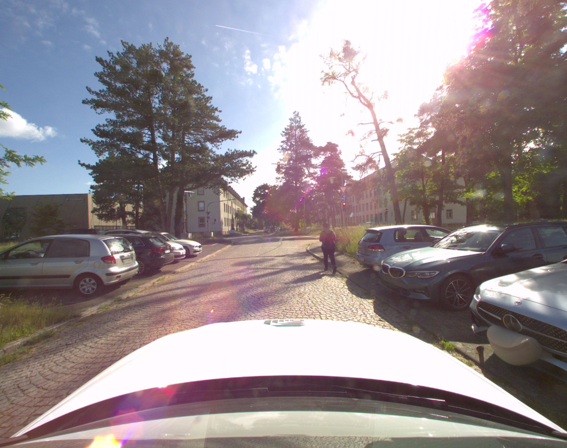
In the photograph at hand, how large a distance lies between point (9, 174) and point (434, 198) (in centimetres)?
3603

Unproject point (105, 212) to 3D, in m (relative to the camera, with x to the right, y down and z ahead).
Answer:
(-32.53, -2.14, 44.70)

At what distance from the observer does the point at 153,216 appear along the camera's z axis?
53807mm

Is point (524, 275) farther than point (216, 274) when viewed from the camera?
No

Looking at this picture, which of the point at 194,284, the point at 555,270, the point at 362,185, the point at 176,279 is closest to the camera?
the point at 555,270

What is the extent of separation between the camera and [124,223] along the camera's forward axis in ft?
143

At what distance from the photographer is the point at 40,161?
27.1 ft

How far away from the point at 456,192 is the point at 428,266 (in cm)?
3218

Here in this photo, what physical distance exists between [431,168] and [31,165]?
33.4 meters

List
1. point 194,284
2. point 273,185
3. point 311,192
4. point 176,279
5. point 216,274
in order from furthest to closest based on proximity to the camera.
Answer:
1. point 273,185
2. point 311,192
3. point 216,274
4. point 176,279
5. point 194,284

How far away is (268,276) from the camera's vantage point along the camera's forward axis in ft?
25.9

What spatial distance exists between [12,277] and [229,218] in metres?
60.8

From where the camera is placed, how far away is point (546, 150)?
55.5ft

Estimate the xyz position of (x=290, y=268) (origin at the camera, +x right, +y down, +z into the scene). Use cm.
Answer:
(27, 165, 930)

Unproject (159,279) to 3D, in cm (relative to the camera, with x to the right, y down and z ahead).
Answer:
(-407, 180, 806)

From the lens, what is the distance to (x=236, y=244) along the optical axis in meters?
25.1

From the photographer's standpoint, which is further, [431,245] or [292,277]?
[292,277]

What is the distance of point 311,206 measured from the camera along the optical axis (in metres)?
46.6

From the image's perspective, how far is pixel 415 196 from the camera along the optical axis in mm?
33111

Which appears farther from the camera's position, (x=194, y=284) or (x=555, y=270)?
(x=194, y=284)

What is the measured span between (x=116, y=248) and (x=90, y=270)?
1514 mm

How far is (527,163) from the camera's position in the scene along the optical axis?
1786 centimetres

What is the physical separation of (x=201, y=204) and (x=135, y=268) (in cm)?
5001
